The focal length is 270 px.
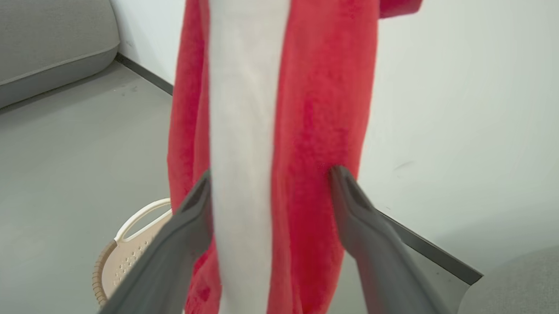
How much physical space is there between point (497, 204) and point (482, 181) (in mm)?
45

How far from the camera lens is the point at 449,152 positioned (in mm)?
481

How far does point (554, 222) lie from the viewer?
42.3 cm

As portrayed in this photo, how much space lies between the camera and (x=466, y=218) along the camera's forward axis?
501 mm

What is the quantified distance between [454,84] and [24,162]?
0.825 metres

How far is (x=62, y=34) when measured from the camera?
0.628 metres

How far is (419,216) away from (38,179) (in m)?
0.759

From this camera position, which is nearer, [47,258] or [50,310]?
[50,310]

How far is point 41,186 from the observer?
1.628ft

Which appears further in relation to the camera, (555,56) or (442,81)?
(442,81)

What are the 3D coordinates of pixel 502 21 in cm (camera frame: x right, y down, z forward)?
(29.2, -17.9, 36.8)

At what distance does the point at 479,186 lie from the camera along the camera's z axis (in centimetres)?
47.4

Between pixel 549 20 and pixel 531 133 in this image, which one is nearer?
pixel 549 20

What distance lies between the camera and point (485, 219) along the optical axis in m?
0.485

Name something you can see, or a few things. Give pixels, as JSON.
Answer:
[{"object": "hanging cloth", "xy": [272, 178]}, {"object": "garment", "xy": [293, 134]}]

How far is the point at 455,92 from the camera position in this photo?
0.439 m

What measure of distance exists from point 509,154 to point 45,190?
81.4cm

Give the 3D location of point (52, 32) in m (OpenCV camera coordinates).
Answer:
(-0.547, -0.304, 0.608)
